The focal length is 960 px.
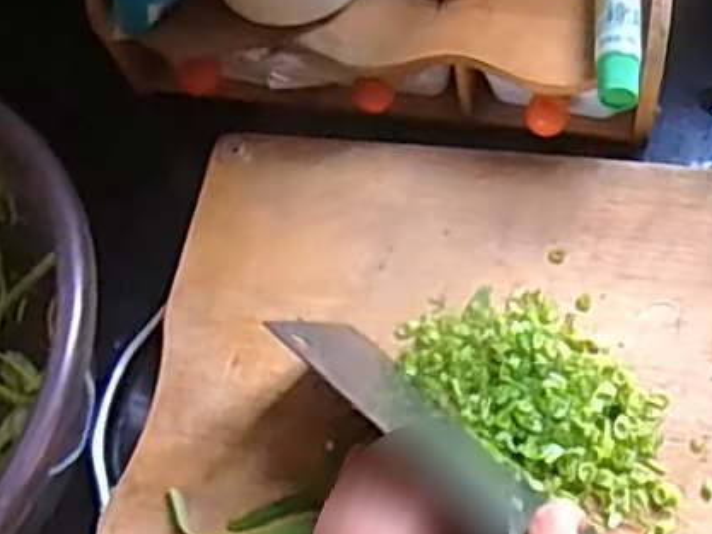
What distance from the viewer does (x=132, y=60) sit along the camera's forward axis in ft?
1.911

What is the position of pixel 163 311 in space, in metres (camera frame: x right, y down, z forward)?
(-0.100, 0.022, 0.536)

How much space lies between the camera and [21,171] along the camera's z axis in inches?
19.52

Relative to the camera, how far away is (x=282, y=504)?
1.564 feet

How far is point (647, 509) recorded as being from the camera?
447 mm

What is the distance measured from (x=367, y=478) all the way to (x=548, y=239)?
0.544 ft

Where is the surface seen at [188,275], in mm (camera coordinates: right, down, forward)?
(-88, 3, 542)

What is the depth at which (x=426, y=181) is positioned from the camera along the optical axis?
54.2 cm

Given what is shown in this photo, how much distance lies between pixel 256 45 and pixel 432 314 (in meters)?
0.182

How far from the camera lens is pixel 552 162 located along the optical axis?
0.534 meters

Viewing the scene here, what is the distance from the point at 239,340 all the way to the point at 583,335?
178mm

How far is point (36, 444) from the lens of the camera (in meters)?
0.414

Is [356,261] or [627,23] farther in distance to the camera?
[356,261]

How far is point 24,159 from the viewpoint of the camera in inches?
19.11

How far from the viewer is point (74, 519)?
1.658ft

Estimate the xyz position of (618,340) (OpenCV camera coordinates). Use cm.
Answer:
(13.5, 3.8, 48.5)

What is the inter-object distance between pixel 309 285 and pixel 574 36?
19.6cm

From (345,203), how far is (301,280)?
5.0 cm

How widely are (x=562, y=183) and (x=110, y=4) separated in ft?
0.886
